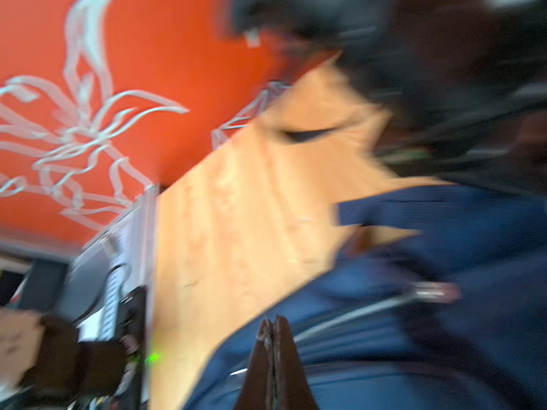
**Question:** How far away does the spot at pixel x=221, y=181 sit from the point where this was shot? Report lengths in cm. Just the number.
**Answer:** 39.0

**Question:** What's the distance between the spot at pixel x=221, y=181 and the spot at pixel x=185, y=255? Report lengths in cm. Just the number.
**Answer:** 12.3

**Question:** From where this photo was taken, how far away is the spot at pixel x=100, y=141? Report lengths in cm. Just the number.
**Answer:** 41.7

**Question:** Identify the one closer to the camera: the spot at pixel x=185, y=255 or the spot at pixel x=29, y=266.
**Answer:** spot at pixel x=185, y=255

